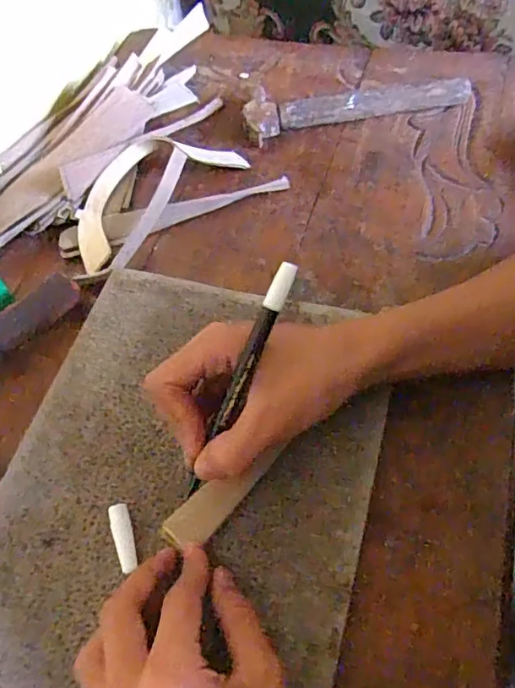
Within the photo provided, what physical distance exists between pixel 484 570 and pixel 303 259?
0.814ft

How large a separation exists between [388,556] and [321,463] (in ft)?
0.20

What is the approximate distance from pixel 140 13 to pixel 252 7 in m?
0.18

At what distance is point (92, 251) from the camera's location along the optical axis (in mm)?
438

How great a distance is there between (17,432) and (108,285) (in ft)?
0.40

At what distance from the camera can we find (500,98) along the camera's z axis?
516mm

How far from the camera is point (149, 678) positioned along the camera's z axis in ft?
0.70

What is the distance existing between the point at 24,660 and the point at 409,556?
21.0 centimetres

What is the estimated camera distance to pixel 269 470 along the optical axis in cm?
31.7

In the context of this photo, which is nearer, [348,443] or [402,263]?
[348,443]

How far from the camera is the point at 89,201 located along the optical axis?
0.46 m

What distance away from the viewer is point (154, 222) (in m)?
0.45

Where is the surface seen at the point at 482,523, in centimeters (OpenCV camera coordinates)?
(13.2, 10.5, 31.7)

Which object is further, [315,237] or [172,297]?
[315,237]

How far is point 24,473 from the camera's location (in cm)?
33.0

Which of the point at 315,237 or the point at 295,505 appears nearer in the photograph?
the point at 295,505

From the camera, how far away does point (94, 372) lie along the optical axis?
14.52 inches

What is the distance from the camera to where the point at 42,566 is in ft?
0.99

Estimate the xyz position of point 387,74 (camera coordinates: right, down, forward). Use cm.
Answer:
(13.2, -27.5, 55.2)

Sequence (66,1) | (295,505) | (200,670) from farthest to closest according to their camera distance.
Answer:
(66,1)
(295,505)
(200,670)

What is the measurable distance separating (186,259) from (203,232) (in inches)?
1.14

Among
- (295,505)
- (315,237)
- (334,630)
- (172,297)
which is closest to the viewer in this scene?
(334,630)

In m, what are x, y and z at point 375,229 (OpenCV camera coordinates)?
(0.095, -0.093, 0.438)
